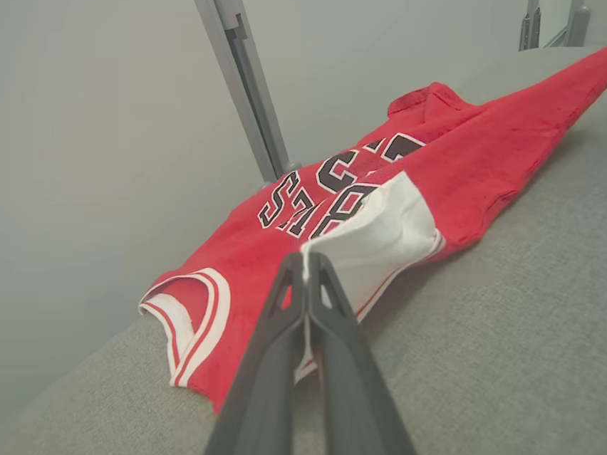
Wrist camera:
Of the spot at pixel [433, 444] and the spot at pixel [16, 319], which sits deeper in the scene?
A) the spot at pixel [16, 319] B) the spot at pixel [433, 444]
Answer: A
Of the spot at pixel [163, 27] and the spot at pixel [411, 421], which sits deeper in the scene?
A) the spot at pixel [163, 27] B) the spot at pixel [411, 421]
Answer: A
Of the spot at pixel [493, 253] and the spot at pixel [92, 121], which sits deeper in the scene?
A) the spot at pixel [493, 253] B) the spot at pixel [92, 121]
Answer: B
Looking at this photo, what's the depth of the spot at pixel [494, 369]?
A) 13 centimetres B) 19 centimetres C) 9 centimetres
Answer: B
